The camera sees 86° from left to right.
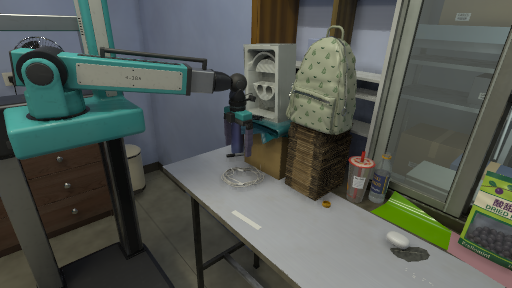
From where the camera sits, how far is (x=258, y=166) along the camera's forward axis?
1291 millimetres

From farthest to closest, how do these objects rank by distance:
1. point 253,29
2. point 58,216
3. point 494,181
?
1. point 58,216
2. point 253,29
3. point 494,181

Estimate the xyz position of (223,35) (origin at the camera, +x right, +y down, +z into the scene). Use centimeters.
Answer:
(-17.1, -57.1, 145.4)

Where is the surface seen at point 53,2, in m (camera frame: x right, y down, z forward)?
(-1.325, -0.926, 1.809)

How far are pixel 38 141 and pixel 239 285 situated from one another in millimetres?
1257

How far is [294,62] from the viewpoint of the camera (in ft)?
3.706

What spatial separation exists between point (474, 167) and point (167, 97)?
195.4 cm

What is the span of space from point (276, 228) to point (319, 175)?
25.9cm

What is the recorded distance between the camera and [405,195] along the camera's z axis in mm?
1066

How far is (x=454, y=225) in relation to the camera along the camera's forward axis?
94.6 cm

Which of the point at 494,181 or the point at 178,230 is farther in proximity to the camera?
the point at 178,230

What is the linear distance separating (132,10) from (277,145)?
1.758 metres

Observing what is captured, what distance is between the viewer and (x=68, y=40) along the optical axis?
192.7 centimetres

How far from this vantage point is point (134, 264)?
135.1cm

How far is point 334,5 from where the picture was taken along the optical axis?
42.16 inches

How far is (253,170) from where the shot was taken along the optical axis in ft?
4.224

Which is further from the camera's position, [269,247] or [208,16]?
[208,16]

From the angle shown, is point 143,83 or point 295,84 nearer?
point 143,83

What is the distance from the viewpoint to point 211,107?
1723 millimetres

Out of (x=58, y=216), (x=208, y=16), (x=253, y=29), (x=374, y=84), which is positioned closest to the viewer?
(x=374, y=84)

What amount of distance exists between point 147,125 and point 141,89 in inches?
69.09

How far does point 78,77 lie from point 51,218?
1447 millimetres

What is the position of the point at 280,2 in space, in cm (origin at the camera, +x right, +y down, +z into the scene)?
(11.2, -64.7, 126.3)
